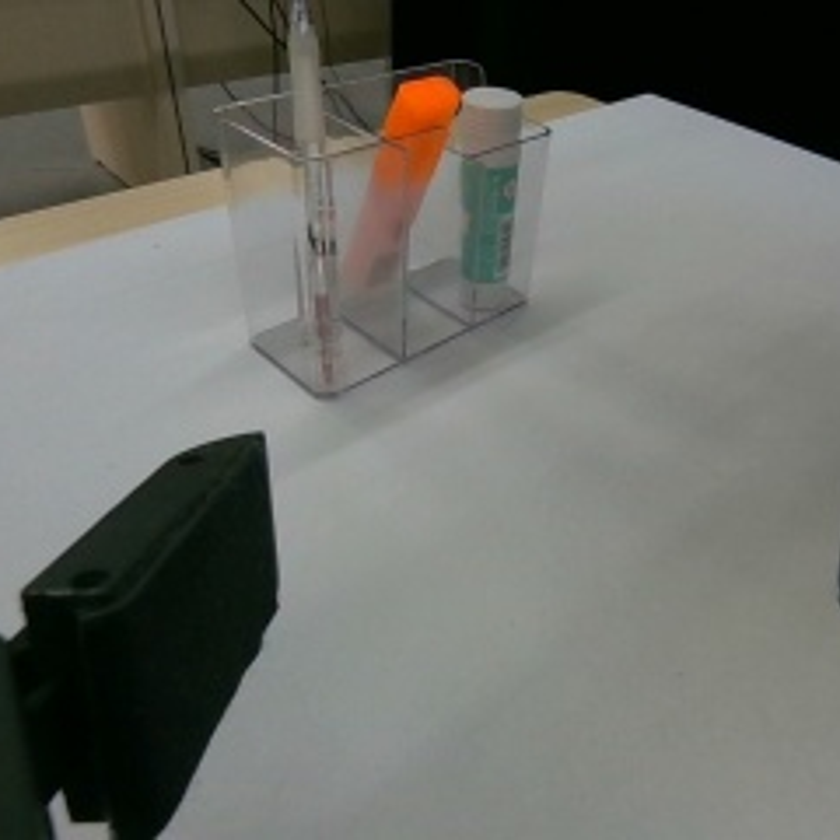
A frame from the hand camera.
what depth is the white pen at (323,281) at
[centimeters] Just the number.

27.5

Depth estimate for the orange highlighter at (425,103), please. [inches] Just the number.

10.9

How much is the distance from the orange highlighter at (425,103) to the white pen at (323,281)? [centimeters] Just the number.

7.6

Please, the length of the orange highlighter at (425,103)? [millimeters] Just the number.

82

